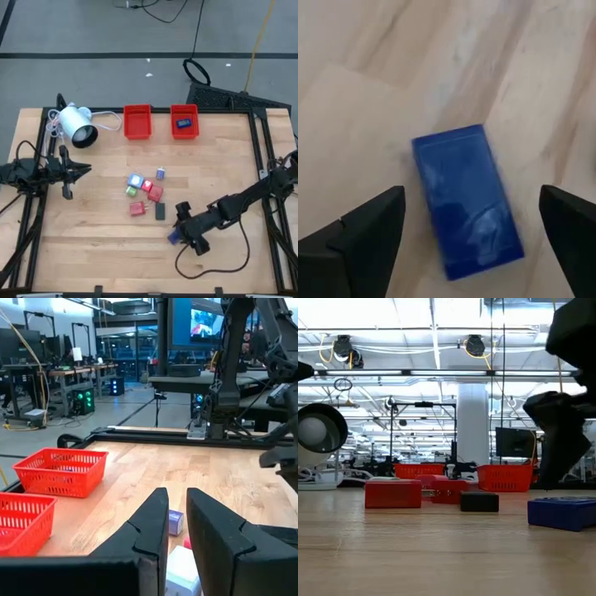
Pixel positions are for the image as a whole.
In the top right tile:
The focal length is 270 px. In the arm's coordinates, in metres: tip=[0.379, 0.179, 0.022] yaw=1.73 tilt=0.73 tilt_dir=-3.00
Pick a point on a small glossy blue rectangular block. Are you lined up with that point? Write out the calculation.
Small glossy blue rectangular block: at (467, 201)
Going straight down, the gripper lands at: (471, 195)
Gap right in the picture: about -0.001 m
Gap up in the picture: about -0.003 m
Picture right, in the arm's axes = (cos(yaw), sin(yaw)) = (cos(1.73), sin(1.73)) = (-0.159, 0.987)
Picture up, in the arm's axes = (-sin(yaw), cos(yaw)) = (-0.987, -0.159)
Move = gap right * picture right + gap up * picture up = -0.001 * (-0.159, 0.987) + (-0.003) * (-0.987, -0.159) = (0.003, -0.001) m
Target = tip + move = (0.379, 0.179) + (0.003, -0.001) = (0.382, 0.178) m
Distance to move = sqrt(0.003^2 + (-0.001)^2) = 0.003 m
Lined up (within 0.02 m)? 0.003 < 0.02, so yes
